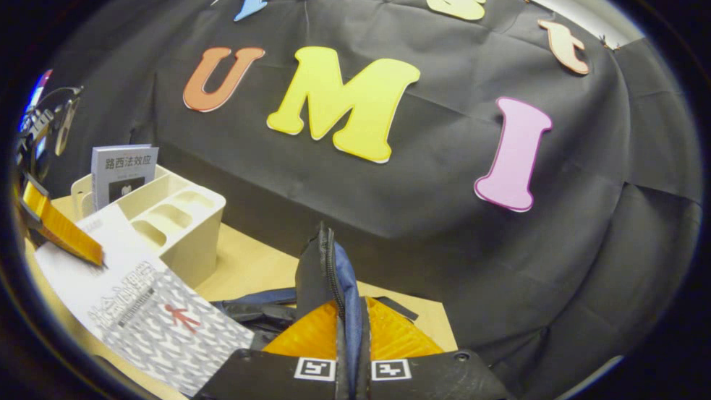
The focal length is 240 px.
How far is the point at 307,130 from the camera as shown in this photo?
60.9 cm

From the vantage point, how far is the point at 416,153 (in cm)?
56.1

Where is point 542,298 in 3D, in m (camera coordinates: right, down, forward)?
(0.592, 0.340, 0.509)

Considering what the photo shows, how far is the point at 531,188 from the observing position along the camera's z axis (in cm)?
49.8

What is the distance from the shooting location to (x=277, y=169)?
2.074 feet

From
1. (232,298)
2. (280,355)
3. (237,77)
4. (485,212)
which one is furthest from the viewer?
(237,77)

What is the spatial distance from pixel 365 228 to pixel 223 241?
1.342ft

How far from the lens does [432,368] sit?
58mm

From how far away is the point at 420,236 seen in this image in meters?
0.581

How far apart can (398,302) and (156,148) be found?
0.741 metres

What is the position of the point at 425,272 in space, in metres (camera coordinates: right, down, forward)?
(0.191, 0.219, 0.596)

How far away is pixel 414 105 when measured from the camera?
1.810 feet

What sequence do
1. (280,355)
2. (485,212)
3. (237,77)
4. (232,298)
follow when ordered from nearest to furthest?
(280,355), (232,298), (485,212), (237,77)

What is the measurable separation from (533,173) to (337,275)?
1.997 ft

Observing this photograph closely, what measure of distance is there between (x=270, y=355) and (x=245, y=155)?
687 millimetres

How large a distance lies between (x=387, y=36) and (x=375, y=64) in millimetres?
133

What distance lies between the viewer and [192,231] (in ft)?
1.046

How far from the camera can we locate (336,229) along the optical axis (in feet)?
2.020

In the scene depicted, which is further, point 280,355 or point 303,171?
point 303,171

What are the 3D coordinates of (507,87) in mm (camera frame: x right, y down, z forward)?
(422, -364, 493)

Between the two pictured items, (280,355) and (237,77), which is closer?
(280,355)

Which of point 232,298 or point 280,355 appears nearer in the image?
point 280,355

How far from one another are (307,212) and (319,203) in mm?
44
